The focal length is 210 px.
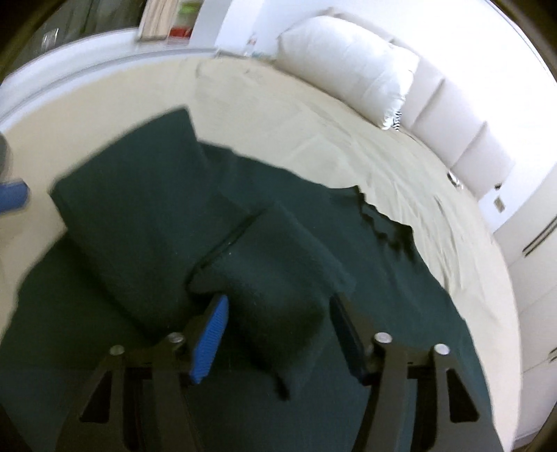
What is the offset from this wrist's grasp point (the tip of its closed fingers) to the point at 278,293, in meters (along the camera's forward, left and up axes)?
(-0.001, 0.001, 0.005)

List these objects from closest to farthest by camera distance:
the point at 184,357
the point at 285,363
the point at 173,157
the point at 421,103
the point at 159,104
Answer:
the point at 184,357 < the point at 285,363 < the point at 173,157 < the point at 159,104 < the point at 421,103

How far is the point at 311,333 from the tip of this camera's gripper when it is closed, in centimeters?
2.7

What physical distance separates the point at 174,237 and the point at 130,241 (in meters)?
0.031

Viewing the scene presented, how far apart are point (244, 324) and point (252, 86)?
462 mm

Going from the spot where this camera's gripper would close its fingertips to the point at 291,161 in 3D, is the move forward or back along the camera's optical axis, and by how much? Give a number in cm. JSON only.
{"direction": "forward", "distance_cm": 12.5}

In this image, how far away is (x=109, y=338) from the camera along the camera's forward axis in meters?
0.085

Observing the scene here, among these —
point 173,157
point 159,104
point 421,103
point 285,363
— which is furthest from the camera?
point 421,103

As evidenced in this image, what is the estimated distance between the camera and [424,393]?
49 millimetres

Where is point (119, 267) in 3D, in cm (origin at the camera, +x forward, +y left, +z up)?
(10.2, 9.4, -1.5)

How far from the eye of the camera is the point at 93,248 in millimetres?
96

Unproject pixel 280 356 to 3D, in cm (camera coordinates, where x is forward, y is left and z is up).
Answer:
(11.1, -0.1, -6.5)

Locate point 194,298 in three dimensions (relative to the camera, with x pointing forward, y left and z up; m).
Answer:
(0.115, 0.049, -0.032)

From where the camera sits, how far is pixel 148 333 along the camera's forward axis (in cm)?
9.8

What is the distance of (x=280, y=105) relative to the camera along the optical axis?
1.155ft

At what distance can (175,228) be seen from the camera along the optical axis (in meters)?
0.135

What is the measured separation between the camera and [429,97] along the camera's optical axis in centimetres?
100.8

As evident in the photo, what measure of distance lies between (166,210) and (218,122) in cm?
17.2

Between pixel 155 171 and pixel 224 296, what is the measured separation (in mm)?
108

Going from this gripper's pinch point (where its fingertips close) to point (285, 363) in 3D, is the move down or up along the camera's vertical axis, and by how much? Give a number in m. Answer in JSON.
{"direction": "down", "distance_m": 0.034}

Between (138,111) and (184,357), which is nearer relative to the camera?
(184,357)

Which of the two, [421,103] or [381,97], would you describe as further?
[421,103]

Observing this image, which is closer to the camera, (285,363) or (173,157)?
(285,363)

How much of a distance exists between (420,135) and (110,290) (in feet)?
5.959

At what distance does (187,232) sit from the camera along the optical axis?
0.139 meters

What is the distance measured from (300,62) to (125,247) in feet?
3.395

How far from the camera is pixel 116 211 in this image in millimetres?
112
